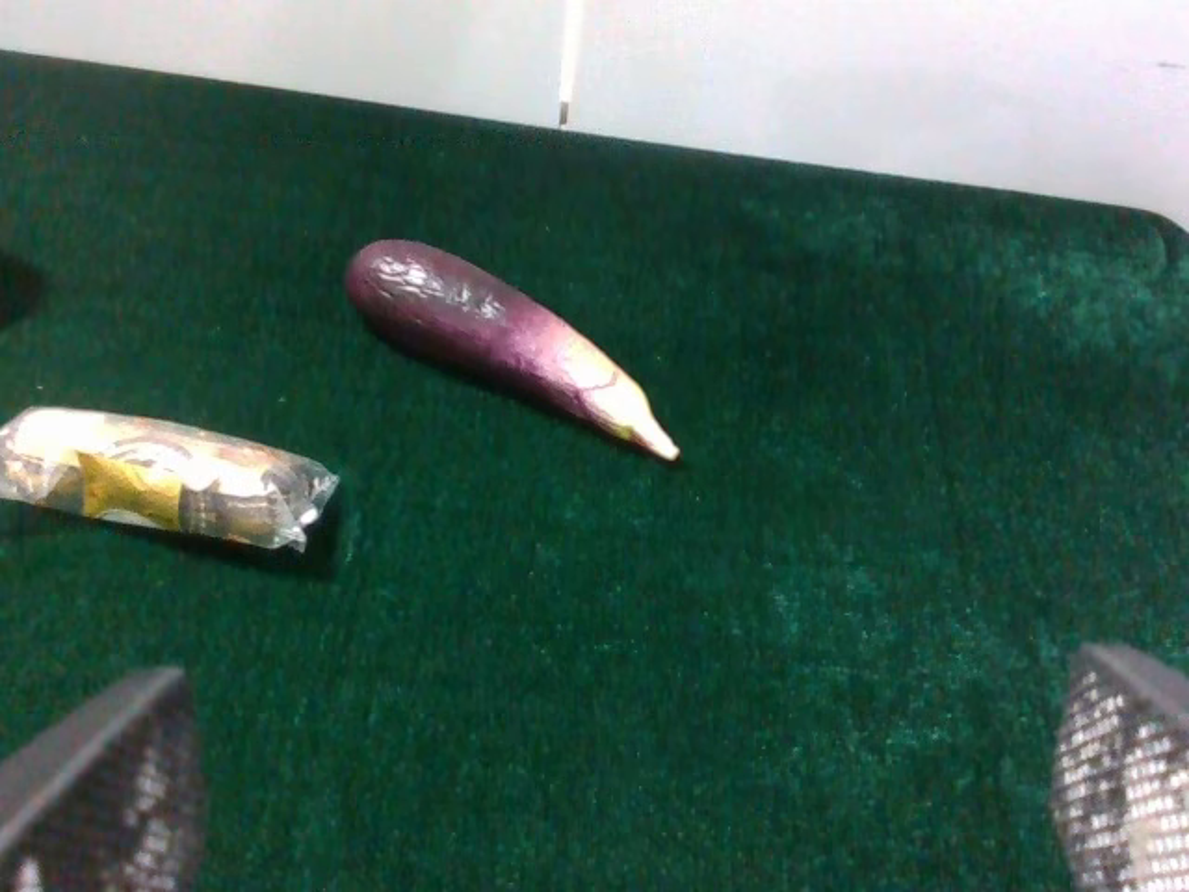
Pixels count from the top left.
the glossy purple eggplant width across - 41mm
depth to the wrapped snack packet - 426mm
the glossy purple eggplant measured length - 145mm
